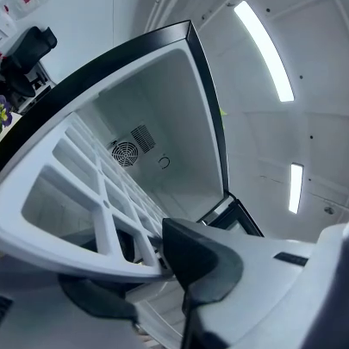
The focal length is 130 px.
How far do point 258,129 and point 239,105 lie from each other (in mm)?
728

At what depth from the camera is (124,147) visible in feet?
1.145

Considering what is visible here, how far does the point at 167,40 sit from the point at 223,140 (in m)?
0.192

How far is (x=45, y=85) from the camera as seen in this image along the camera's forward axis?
966mm

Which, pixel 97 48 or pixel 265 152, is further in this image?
pixel 265 152

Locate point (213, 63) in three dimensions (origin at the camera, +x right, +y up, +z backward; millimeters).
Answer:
(1017, 2483, -2380)

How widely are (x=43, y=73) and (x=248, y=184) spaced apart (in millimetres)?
5928

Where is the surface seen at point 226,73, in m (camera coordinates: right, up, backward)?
(1.263, 2.181, -2.394)

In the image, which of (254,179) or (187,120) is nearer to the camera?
(187,120)

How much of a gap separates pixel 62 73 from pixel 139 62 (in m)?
2.990

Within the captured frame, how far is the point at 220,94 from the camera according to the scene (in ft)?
9.814

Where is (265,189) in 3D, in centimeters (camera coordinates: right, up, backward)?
(289.2, -53.5, -388.1)

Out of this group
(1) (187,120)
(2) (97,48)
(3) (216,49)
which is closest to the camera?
(1) (187,120)

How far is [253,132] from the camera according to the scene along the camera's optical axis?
120.76 inches

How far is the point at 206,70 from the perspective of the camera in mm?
151

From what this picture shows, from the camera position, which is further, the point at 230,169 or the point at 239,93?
the point at 230,169

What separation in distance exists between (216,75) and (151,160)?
334.7 cm

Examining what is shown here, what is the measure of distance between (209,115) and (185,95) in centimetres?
5.1

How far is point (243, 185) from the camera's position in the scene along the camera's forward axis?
4.780 metres

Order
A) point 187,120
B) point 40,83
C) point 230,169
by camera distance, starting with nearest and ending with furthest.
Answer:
point 187,120 < point 40,83 < point 230,169

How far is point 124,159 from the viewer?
36.8 cm

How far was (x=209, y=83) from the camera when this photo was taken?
165 mm

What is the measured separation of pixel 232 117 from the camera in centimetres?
328.7
